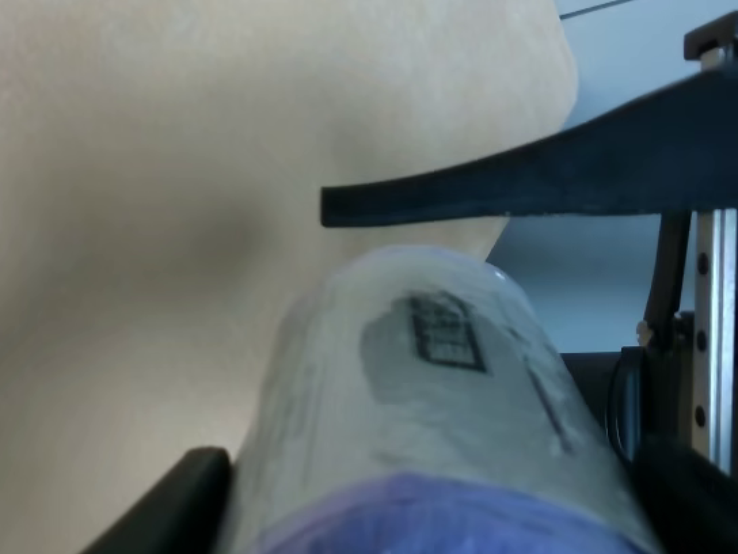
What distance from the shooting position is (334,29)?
30.7 cm

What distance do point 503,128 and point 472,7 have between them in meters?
0.06

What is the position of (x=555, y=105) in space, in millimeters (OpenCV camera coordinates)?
(97, -89, 429)

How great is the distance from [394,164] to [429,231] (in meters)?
0.04

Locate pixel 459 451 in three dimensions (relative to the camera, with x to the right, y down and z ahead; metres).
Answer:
(0.012, 0.022, 0.104)

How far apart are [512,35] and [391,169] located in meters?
0.10

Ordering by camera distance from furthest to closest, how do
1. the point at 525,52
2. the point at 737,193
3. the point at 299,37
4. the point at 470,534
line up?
1. the point at 525,52
2. the point at 299,37
3. the point at 737,193
4. the point at 470,534

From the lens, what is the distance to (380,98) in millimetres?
329

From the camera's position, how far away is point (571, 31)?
0.44 metres

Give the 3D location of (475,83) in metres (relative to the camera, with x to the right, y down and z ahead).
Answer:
(0.048, -0.087, 0.373)

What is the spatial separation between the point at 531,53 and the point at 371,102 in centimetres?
11.9

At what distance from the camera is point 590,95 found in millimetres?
459

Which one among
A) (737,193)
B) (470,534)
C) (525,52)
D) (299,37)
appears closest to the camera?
(470,534)

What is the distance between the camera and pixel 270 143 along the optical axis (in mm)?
292

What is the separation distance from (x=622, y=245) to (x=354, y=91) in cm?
27.0

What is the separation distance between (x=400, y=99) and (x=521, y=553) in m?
0.27

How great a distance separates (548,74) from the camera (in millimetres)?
421

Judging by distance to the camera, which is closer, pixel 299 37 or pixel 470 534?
pixel 470 534

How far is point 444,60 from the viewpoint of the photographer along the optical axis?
1.164 feet

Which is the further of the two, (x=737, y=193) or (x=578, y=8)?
(x=578, y=8)

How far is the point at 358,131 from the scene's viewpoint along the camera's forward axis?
1.058 ft

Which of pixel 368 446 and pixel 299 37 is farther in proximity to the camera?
pixel 299 37

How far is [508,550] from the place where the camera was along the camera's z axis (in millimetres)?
90
